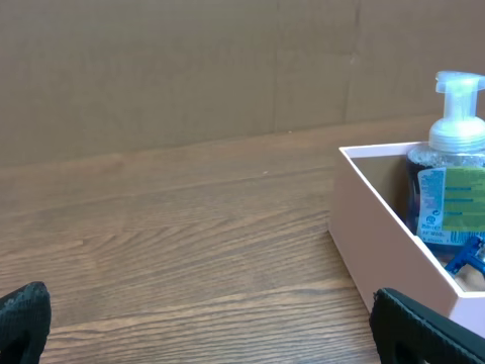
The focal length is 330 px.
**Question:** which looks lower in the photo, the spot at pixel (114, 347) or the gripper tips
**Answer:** The spot at pixel (114, 347) is lower in the photo.

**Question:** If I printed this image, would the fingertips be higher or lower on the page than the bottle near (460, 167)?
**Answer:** The fingertips are lower in the image.

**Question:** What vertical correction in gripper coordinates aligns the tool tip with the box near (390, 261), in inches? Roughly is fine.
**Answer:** Go 3 inches down.

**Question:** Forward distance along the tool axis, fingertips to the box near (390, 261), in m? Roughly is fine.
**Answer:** It's 0.12 metres.

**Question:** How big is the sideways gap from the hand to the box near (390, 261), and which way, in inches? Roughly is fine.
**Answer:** 5 inches to the right, approximately.

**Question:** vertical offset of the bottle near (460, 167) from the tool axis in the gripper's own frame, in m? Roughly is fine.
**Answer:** It's 0.04 metres down in the gripper's frame.

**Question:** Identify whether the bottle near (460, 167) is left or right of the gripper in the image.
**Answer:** Looks like right.

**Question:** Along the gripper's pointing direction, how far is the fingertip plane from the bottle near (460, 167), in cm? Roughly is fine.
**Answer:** 19 centimetres from the fingertips.

